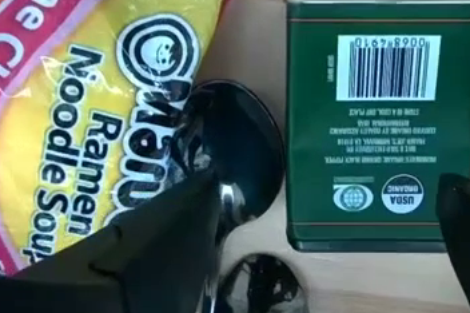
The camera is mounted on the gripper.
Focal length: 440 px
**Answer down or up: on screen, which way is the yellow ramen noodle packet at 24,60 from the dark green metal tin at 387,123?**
Up

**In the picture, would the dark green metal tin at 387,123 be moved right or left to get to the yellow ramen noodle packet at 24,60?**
Left

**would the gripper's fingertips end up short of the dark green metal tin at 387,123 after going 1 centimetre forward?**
Yes

